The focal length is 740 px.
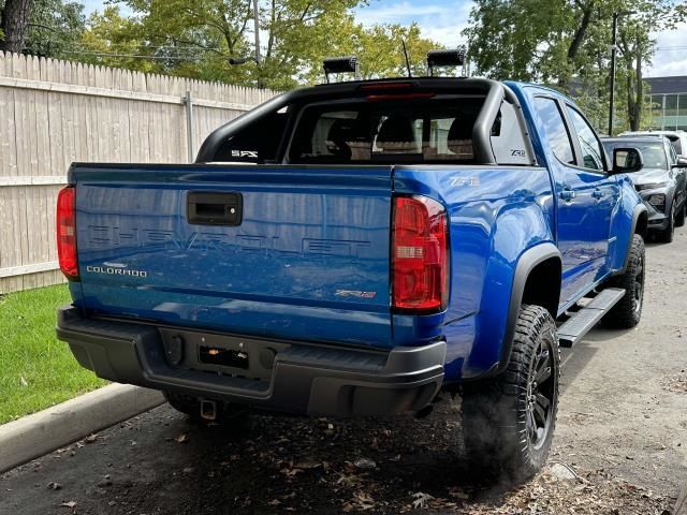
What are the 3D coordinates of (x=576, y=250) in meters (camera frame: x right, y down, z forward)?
(1.50, -0.04, 4.72)

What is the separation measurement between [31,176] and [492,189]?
18.8 ft

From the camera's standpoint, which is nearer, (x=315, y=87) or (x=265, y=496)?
(x=265, y=496)

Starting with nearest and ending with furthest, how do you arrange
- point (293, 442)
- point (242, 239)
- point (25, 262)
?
point (242, 239), point (293, 442), point (25, 262)

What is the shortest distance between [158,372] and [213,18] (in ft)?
90.0

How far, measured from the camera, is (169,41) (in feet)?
100

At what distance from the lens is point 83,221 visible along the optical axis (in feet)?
11.2

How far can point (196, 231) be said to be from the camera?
3.13 meters

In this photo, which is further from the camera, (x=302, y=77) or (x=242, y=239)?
(x=302, y=77)

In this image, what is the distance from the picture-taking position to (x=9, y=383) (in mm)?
4617

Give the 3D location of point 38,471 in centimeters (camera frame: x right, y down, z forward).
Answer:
(-159, 112, 384)

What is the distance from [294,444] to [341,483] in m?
0.57

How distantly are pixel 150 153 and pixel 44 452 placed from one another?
563 centimetres

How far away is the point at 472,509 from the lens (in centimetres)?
339

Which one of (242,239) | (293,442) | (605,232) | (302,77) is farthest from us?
(302,77)

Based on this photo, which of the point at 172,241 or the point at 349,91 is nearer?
the point at 172,241

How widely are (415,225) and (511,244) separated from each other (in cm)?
82

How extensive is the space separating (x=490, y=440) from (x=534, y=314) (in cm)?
67

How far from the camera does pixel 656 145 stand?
13953 mm

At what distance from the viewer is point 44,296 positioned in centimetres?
709

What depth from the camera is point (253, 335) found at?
10.2ft

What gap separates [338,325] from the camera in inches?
113

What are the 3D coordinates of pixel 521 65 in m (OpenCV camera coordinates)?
(7.44, -8.02, 30.84)
